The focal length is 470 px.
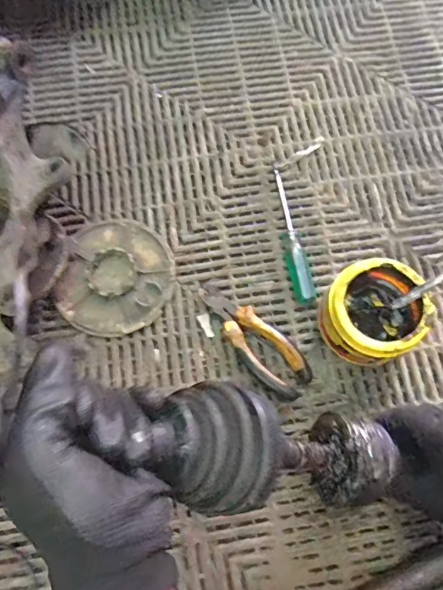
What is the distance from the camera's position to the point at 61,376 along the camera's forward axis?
23.8 centimetres

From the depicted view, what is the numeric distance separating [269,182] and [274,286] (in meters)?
0.134

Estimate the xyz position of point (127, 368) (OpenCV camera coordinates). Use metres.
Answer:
(-0.104, 0.082, 0.520)

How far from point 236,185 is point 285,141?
89 mm

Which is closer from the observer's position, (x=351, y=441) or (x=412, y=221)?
(x=351, y=441)

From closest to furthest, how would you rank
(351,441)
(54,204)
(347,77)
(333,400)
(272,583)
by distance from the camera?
1. (351,441)
2. (272,583)
3. (333,400)
4. (54,204)
5. (347,77)

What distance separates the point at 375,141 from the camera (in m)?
0.602

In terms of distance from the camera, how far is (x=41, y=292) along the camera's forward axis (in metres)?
0.482

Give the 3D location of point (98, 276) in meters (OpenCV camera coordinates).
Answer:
(-0.142, -0.021, 0.542)

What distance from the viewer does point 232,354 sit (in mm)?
522

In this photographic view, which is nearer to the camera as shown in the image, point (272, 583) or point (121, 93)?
point (272, 583)

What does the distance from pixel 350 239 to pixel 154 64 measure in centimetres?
35.0

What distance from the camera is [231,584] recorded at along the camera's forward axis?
0.455m

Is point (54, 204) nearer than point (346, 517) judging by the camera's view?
No

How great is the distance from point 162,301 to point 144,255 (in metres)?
0.060

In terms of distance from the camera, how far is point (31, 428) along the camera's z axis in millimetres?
216

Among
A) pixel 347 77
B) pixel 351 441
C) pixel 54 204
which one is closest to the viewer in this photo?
pixel 351 441

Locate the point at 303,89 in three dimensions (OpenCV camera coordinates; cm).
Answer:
(10.9, -27.4, 62.3)

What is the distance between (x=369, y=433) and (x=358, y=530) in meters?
0.132

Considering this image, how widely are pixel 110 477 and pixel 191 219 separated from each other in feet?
1.257

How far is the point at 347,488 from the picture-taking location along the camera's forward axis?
15.66 inches

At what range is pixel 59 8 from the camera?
0.642 metres

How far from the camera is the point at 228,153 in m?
0.592
